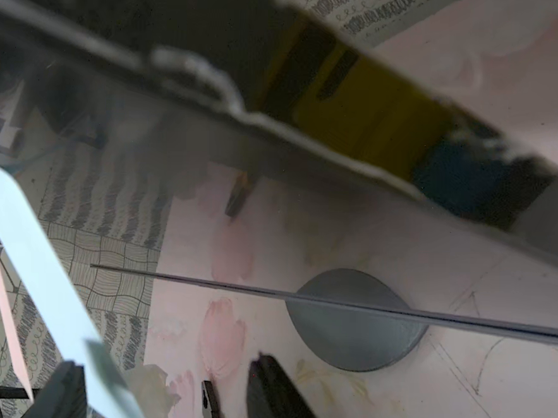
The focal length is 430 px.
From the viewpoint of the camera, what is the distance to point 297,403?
0.292 feet

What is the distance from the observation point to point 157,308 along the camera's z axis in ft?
2.785

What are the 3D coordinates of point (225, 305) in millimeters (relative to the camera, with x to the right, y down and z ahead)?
(-90, 136, 690)

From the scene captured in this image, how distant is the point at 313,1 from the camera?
518 mm

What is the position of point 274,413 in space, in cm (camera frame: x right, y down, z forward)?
(-0.2, 3.3, 8.5)

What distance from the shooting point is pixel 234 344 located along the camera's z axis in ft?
2.138

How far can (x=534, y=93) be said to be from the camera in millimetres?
418

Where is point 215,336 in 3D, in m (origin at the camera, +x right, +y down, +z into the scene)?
(-0.105, 0.181, 0.690)

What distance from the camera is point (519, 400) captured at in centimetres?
39.4

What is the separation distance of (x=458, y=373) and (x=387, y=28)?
36.2 centimetres

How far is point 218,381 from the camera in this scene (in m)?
0.661

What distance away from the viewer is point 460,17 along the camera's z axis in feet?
1.565

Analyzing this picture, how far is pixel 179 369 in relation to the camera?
74.4 centimetres
